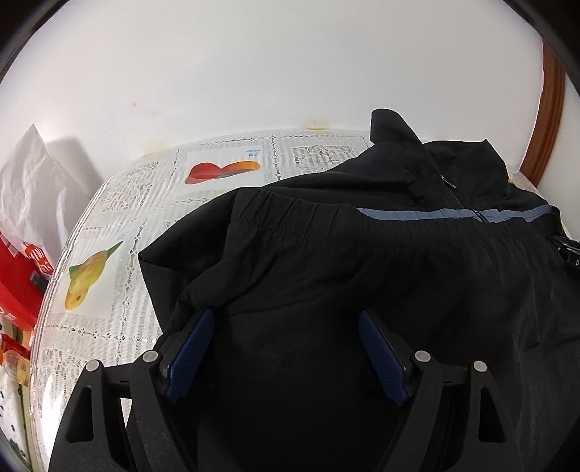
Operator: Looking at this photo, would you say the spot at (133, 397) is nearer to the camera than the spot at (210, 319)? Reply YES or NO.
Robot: YES
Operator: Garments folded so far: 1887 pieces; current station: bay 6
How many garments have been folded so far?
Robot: 1887 pieces
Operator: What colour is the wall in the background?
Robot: White
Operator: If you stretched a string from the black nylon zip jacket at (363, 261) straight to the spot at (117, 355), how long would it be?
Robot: 161 millimeters
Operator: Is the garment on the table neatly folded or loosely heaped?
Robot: It is lying loosely heaped and rumpled.
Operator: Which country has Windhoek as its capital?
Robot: Namibia
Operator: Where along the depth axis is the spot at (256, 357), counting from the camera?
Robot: 96 millimeters
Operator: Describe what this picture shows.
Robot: A rumpled black garment lies on a pale surface with colourful printed patches, with blue and black gripper fingers in front of it and some red and white items at the left edge.
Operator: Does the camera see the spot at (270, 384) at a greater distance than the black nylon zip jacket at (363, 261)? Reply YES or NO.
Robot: NO
